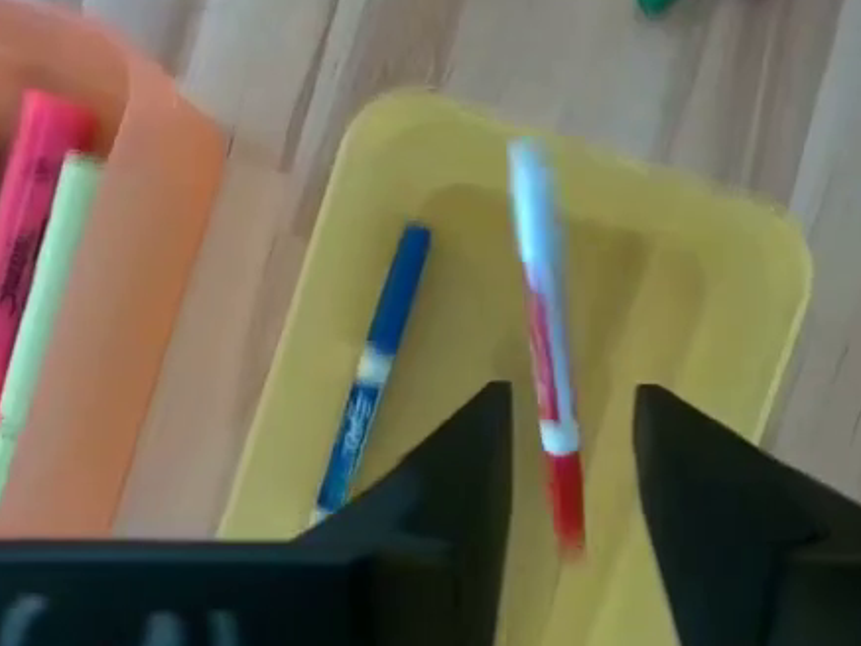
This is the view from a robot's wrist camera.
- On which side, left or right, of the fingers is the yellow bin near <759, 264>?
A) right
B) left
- A)
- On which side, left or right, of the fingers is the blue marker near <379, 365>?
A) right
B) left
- B)
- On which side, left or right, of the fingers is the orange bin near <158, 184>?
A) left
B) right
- A)
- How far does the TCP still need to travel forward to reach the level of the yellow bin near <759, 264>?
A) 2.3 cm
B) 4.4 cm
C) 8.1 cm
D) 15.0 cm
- C)
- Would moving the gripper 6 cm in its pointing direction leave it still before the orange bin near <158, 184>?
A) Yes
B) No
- A)
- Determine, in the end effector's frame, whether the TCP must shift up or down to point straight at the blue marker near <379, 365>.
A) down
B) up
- A)
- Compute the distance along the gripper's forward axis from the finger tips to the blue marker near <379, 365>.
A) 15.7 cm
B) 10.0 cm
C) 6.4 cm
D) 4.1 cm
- B)
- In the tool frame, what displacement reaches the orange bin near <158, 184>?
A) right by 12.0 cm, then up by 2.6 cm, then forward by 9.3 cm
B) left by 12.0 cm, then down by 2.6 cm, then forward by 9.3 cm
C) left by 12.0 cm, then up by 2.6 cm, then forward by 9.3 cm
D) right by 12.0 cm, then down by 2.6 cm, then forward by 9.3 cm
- C)
